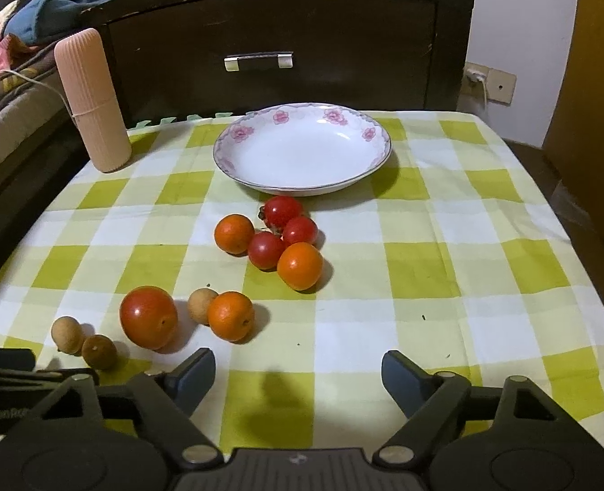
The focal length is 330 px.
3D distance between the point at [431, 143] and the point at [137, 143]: 39.3 centimetres.
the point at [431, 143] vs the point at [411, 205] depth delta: 7.1 centimetres.
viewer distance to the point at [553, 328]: 19.9 centimetres.
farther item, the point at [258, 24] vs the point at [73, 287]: The point at [258, 24].
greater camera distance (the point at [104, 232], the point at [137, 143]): The point at [137, 143].
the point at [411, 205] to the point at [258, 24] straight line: 30.1 centimetres.
